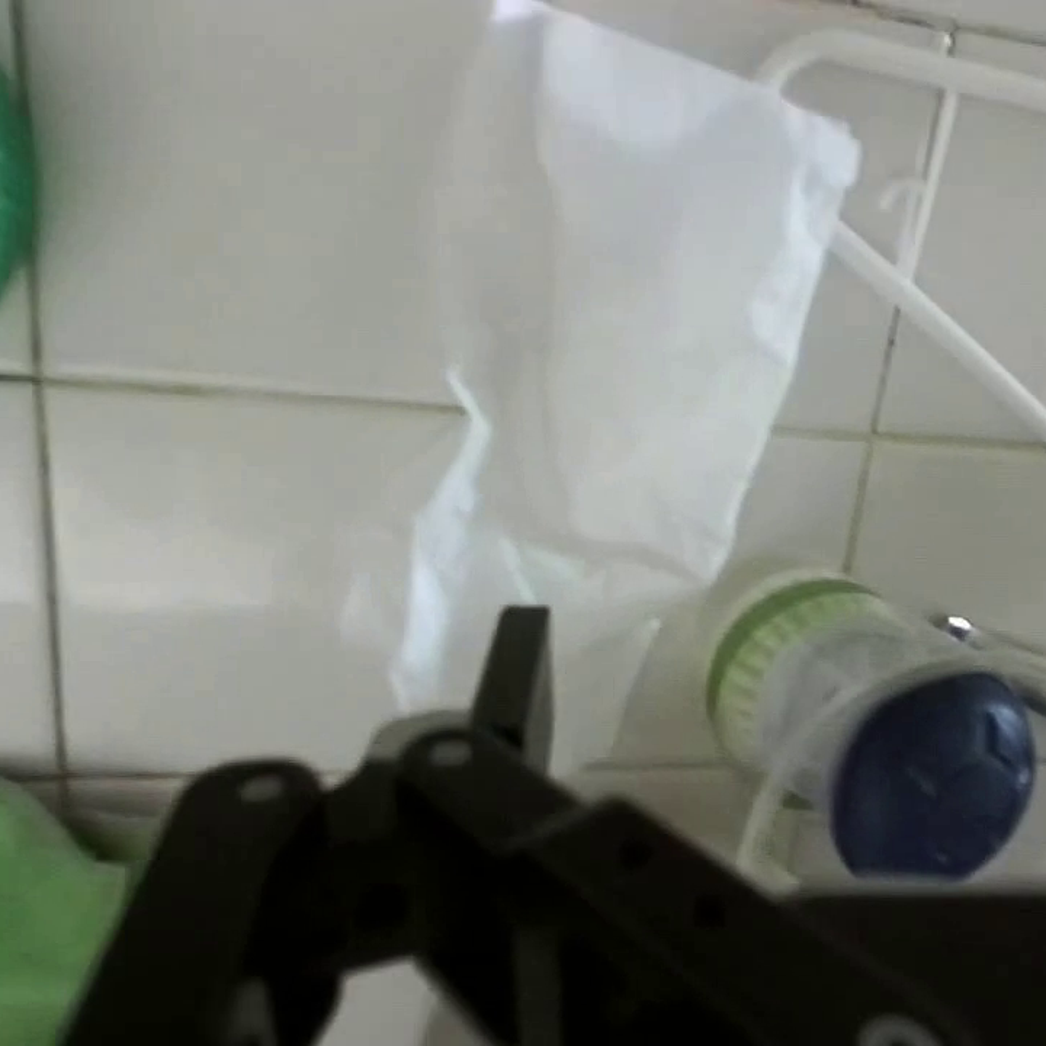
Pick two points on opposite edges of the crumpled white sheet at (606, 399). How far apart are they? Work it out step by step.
Real size ≈ 8.4 cm
Edges: (444, 347), (762, 451)
Size in pixels = √((762 - 444)² + (451 - 347)²) = 335 px
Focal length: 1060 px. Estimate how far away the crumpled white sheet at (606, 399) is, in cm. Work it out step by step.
Depth = focal length · real size / size in pixels = 1060 · 8.4 / 335 = 26.6 cm
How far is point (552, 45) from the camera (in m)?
0.258
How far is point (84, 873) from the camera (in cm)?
28.2
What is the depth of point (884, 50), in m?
0.278
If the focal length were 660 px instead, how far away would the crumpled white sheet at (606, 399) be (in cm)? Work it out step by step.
Depth = focal length · real size / size in pixels = 660 · 8.4 / 335 = 16.5 cm
